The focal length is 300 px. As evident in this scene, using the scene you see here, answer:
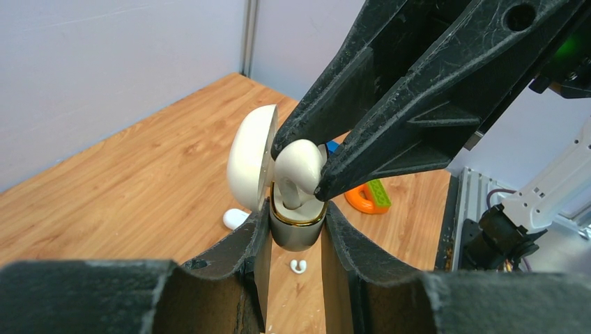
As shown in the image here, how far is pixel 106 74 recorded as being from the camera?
1.862ft

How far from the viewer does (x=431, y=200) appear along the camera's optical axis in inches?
27.90

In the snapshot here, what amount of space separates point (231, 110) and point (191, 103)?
0.102 m

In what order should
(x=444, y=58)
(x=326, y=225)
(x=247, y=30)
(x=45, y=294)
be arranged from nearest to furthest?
(x=45, y=294), (x=444, y=58), (x=326, y=225), (x=247, y=30)

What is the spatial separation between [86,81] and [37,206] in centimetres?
23.1

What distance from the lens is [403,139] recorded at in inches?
4.42

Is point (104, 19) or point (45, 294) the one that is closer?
point (45, 294)

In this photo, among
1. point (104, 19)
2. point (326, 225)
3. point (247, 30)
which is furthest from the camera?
point (247, 30)

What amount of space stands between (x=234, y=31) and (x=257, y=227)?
0.875 metres

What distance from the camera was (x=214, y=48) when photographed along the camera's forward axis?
80.8cm

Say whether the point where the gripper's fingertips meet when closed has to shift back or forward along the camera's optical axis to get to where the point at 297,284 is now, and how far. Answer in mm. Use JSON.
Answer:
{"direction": "forward", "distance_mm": 341}

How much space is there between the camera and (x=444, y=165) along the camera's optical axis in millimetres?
133

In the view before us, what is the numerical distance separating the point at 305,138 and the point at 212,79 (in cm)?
84.2

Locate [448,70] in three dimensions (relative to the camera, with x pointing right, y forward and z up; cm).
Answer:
(4.5, 9.1, 3.0)

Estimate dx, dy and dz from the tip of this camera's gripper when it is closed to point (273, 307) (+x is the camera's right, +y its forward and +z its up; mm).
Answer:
(-40, 307, -193)

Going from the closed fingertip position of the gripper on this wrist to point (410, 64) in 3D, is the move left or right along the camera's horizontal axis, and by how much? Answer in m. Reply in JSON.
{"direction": "right", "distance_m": 0.049}

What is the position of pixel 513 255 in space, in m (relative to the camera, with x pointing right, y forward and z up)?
(0.374, 0.525, -0.152)

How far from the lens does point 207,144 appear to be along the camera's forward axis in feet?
2.240

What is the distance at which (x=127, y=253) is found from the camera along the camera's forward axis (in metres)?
0.466

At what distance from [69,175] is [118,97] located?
0.180 metres

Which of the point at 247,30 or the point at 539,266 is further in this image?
the point at 247,30

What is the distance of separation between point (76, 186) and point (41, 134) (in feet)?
0.336

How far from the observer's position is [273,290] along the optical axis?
475mm

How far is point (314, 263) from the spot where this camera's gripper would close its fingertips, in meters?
0.406

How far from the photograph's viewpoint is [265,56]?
933 mm

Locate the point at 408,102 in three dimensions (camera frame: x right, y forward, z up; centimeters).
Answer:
(3.3, 9.2, 2.1)

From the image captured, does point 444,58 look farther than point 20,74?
No
